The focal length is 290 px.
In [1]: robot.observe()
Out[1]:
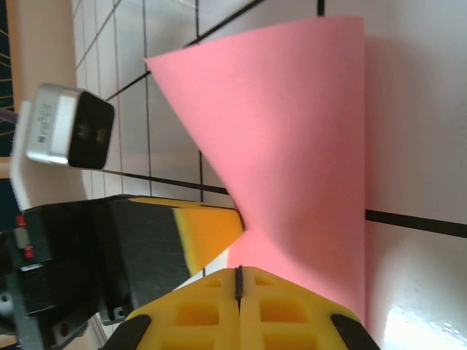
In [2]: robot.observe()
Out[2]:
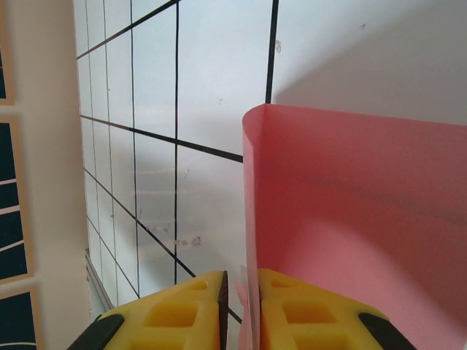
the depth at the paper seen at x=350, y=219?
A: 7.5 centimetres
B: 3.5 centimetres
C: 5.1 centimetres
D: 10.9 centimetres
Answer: D
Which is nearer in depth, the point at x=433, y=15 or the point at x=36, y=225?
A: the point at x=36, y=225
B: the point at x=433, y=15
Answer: B
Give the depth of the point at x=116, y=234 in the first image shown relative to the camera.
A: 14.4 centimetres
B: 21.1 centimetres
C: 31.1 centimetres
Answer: A
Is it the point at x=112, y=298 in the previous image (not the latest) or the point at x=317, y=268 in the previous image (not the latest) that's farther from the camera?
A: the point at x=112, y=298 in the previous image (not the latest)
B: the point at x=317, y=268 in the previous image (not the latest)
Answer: A
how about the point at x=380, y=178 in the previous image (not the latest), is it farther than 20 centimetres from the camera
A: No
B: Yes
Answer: A
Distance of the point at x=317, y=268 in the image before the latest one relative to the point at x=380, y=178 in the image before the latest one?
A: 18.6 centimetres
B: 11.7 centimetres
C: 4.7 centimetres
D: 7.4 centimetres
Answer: C
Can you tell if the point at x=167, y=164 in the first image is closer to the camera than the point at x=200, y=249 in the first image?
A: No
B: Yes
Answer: A
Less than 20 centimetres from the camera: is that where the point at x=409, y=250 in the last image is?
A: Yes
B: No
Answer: A
